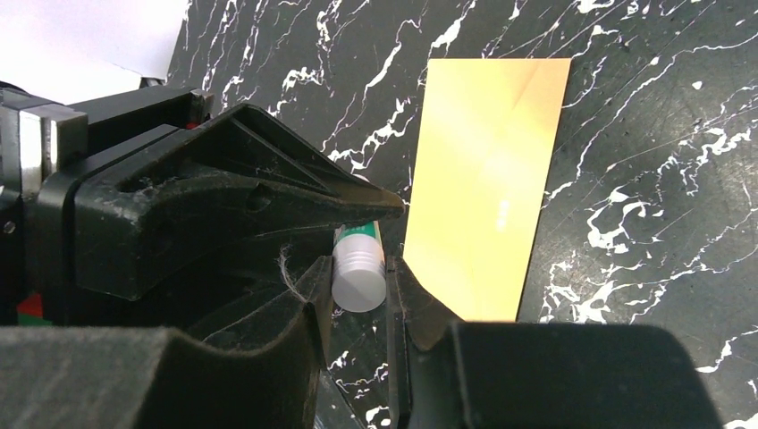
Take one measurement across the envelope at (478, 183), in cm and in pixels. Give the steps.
Actual size: about 10.8 cm
Endpoints: (414, 175), (543, 193)
Size in the image = sqrt((543 - 414)^2 + (193 - 175)^2) = 130 px
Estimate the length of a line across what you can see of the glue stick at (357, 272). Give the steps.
Actual size: about 3.3 cm
Endpoints: (355, 227), (360, 312)
Size in the image = sqrt((360 - 355)^2 + (312 - 227)^2) = 85 px
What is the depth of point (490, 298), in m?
0.31
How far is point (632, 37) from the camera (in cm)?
23.5
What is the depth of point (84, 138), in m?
0.08
